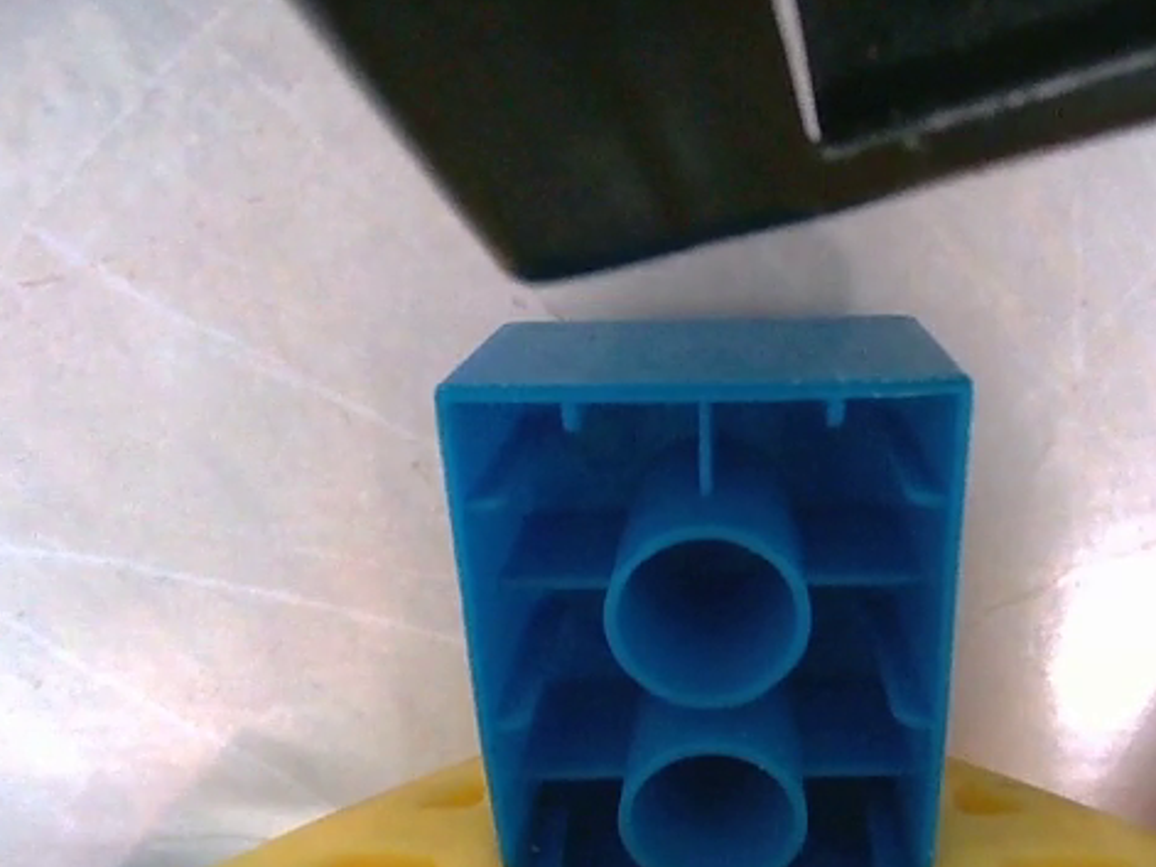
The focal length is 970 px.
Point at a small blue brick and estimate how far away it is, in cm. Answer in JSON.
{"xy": [710, 514], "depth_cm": 6.3}
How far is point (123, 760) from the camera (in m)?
0.098
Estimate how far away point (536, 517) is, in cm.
7.4
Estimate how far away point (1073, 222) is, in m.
0.077
